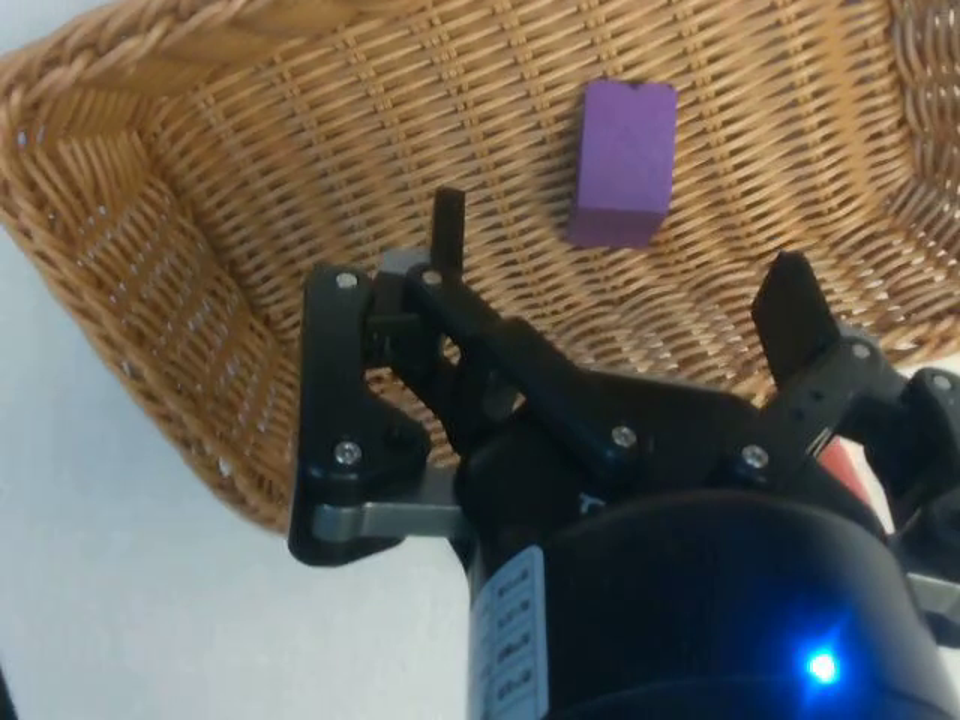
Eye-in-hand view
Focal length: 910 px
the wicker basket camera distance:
31.9 centimetres
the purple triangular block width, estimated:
3.1 centimetres
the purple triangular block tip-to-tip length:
5.6 centimetres
